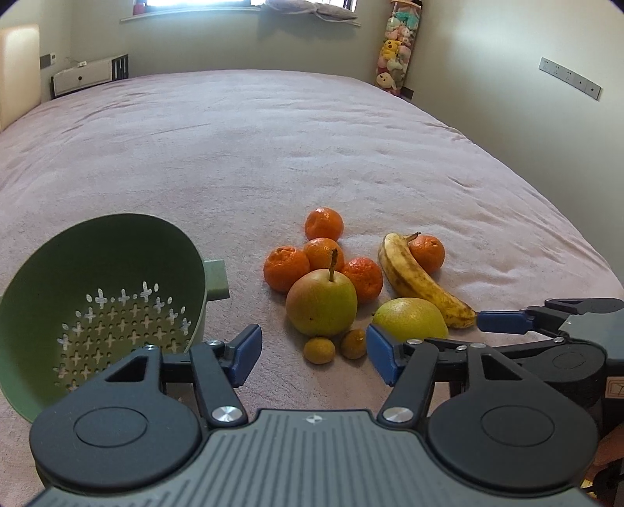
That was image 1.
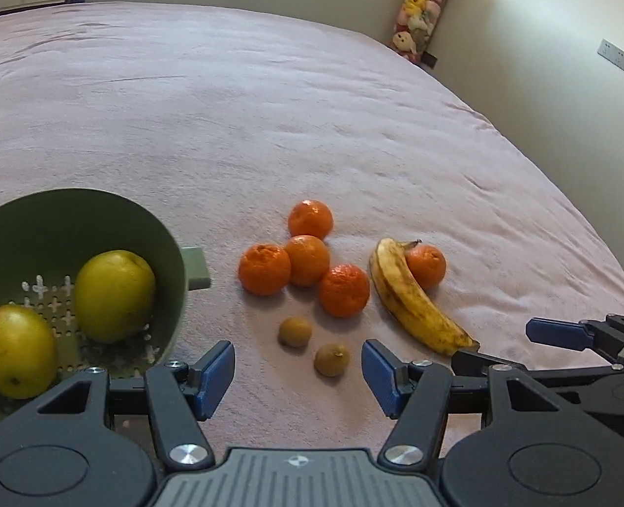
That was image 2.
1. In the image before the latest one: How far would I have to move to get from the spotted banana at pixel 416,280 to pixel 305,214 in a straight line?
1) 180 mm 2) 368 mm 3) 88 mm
1
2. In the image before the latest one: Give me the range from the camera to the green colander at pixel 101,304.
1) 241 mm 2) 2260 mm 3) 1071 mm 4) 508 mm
1
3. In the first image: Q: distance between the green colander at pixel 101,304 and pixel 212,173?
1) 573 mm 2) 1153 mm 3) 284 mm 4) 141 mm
3
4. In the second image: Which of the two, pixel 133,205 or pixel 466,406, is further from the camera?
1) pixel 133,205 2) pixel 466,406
1
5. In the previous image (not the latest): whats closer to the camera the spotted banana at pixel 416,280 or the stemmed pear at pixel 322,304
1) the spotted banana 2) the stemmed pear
2
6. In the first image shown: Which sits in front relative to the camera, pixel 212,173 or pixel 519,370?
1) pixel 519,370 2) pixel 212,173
1
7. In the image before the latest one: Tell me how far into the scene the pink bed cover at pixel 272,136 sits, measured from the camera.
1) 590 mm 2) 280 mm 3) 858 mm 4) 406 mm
1
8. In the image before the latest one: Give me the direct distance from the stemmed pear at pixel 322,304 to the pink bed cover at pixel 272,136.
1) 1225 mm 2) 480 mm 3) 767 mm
2
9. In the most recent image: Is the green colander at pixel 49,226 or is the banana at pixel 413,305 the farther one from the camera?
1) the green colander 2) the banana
2
